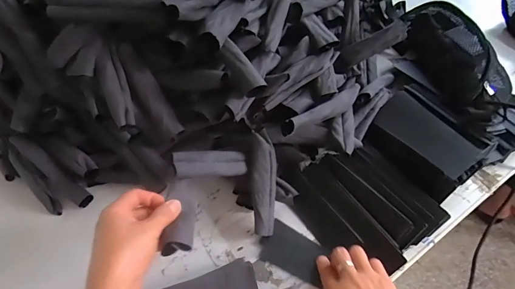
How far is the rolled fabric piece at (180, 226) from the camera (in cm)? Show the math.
Opposite edges: (180, 179), (170, 254)
Physical size: about 8.6 cm
Size in the image = sqrt((180 - 170)^2 + (254 - 179)^2) = 76 px
Focal length: about 350 px
Distance = focal length * physical size / size in the image = 350 * 8.6 / 76 = 39.6 cm
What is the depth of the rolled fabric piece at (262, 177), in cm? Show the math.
Opposite edges: (261, 134), (260, 236)
Physical size: about 13.9 cm
Size in the image = sqrt((261 - 260)^2 + (236 - 134)^2) = 102 px
Distance = focal length * physical size / size in the image = 350 * 13.9 / 102 = 47.7 cm
